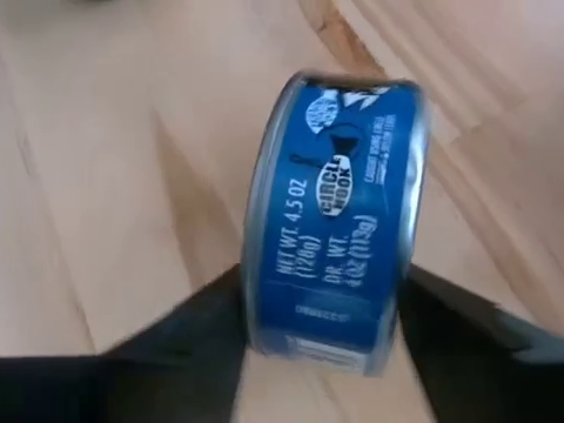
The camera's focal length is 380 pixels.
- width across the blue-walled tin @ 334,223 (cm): 4
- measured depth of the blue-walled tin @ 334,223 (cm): 8
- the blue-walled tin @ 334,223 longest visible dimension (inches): 3
